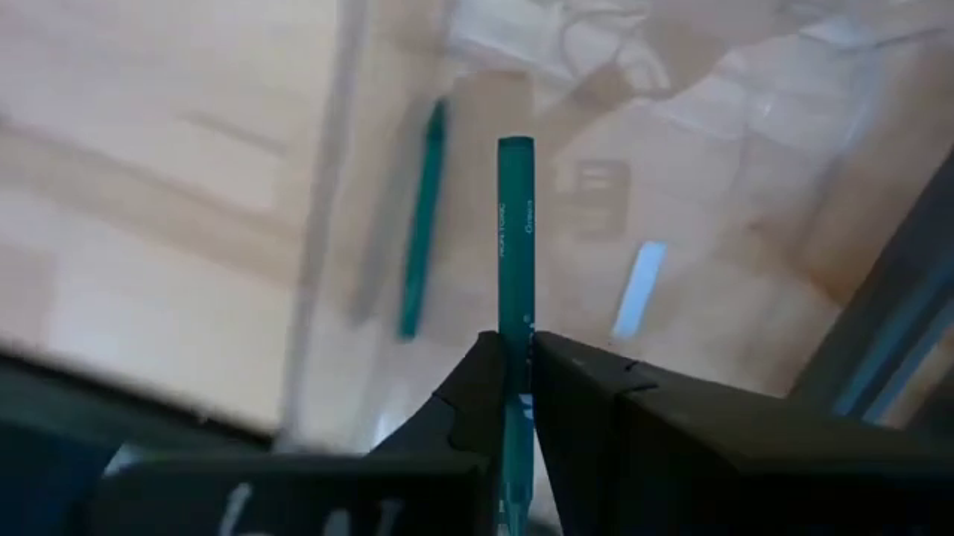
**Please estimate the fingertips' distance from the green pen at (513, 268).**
I'd put it at 2 cm.

